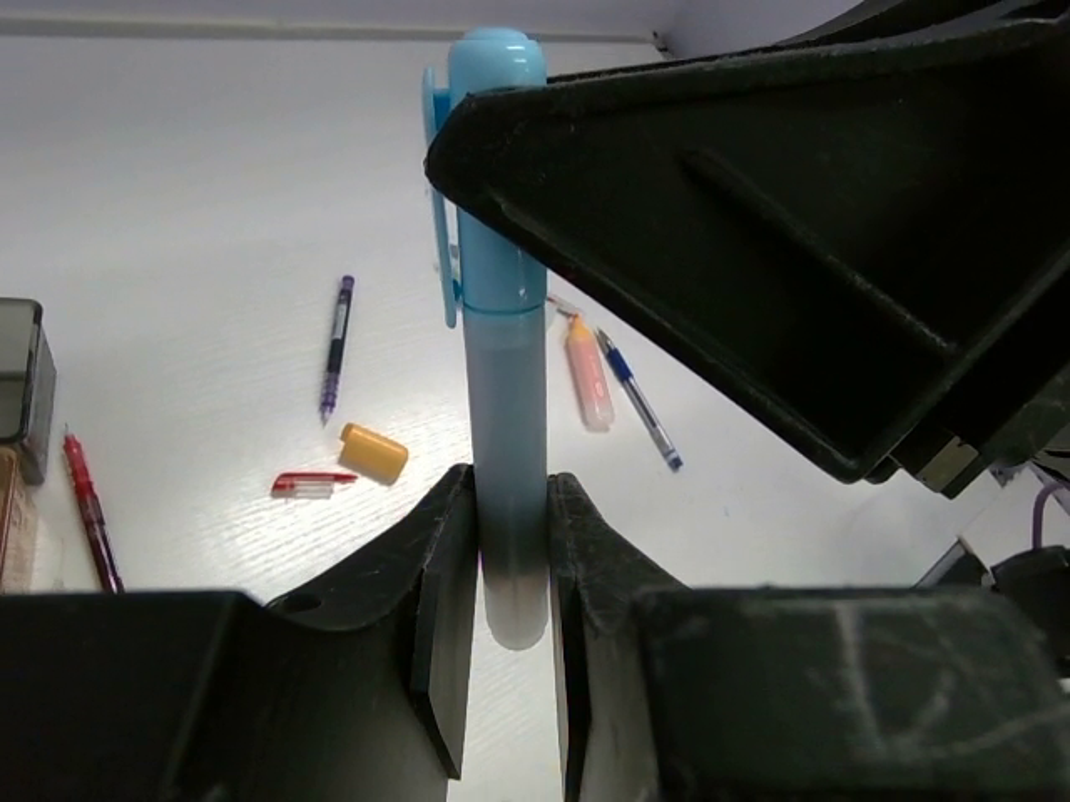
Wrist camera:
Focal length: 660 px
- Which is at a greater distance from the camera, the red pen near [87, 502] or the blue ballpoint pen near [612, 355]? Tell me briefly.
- That's the blue ballpoint pen.
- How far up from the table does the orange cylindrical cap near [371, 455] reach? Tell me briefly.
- It stands 0.7 inches high.
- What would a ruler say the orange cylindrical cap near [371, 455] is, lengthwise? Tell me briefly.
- Roughly 1.6 inches at its longest.
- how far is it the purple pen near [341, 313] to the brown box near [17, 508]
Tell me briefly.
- 8.8 inches or so.
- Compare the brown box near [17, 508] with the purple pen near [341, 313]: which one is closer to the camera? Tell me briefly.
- That's the brown box.
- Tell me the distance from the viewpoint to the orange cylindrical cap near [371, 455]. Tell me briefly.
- Roughly 16.4 inches from the viewpoint.
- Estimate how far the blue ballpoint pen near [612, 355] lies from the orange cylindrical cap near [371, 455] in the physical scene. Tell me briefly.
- Looks like 9.2 inches.
